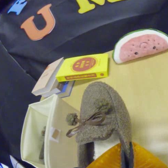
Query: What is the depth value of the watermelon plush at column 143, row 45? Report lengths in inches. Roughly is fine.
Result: 16 inches
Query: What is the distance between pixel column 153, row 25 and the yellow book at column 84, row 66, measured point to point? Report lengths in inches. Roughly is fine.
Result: 22 inches
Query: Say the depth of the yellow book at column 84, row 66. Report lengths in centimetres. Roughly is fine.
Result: 55 centimetres
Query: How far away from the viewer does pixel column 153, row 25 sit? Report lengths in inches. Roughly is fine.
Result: 21 inches
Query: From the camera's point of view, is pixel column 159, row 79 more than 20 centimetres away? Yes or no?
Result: Yes
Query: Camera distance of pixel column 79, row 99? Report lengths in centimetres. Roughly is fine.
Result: 50 centimetres
